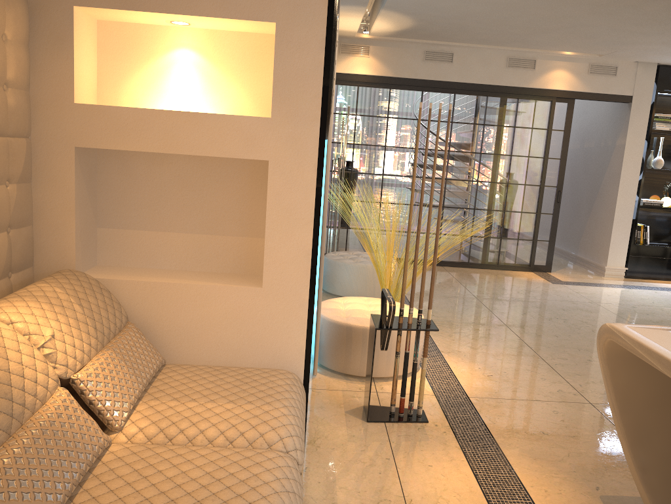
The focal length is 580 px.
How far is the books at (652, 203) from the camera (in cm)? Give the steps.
Opposite edges: (640, 201), (662, 203)
Physical size: about 28.9 cm
Size in the image = sqrt((662 - 640)^2 + (203 - 201)^2) = 22 px
Depth = focal length * physical size / size in the image = 580 * 28.9 / 22 = 761.9 cm
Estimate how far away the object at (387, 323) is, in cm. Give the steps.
Opposite edges: (388, 290), (386, 350)
Physical size: about 30.8 cm
Size in the image = sqrt((388 - 386)^2 + (350 - 290)^2) = 60 px
Depth = focal length * physical size / size in the image = 580 * 30.8 / 60 = 297.7 cm
